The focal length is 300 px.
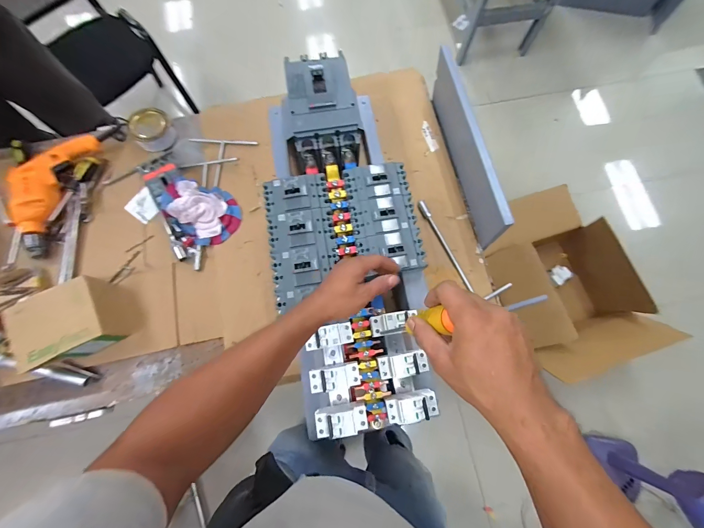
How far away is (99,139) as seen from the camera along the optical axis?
2.489 ft

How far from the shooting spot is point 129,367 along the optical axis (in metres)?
0.677

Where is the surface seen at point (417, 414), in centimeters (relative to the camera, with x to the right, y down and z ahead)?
(10.6, 24.4, 48.5)

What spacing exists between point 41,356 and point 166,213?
1.236 feet

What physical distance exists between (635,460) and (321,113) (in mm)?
1672

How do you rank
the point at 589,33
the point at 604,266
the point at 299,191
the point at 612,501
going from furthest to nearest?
the point at 589,33 > the point at 604,266 > the point at 299,191 > the point at 612,501

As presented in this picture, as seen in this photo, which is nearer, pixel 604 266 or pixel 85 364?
pixel 85 364

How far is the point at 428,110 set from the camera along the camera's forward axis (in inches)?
32.64

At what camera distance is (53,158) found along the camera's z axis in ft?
2.382

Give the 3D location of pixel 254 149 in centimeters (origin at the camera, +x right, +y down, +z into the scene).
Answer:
(-25.8, -30.5, 79.3)

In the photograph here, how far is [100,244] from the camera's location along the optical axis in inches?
29.58

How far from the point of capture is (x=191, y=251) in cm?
72.6

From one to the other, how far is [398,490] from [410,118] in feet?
2.895

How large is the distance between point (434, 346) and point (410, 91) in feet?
2.652

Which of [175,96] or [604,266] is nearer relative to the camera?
[604,266]

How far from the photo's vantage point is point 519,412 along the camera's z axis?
0.235 meters

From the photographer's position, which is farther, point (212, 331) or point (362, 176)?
point (212, 331)

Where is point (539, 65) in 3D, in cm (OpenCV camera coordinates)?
(133.8, -142.1, 213.7)

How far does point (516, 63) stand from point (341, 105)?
6.938 ft

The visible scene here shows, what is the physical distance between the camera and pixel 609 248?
1.199 m

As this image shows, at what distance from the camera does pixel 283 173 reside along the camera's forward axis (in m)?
0.792

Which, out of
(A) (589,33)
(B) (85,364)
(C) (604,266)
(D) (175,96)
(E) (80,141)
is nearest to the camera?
(B) (85,364)

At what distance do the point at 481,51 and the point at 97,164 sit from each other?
2018 mm
